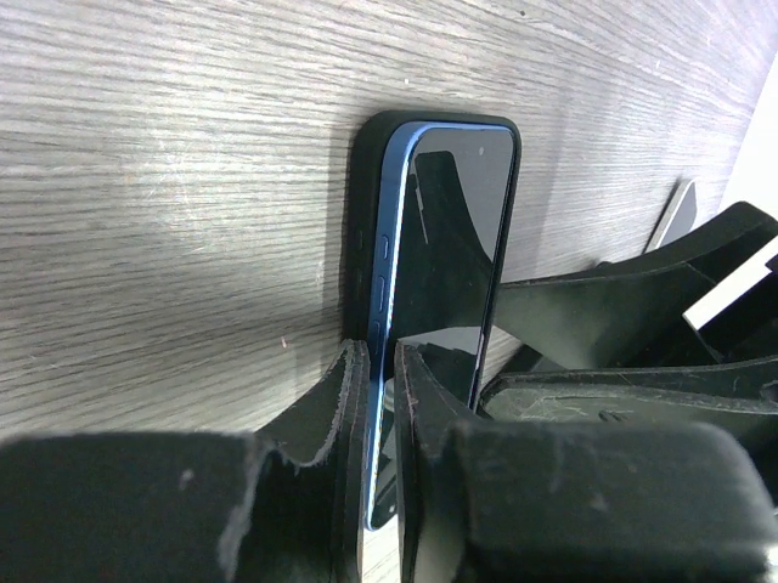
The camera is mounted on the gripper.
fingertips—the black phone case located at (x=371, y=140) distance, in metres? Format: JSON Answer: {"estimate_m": 0.063}
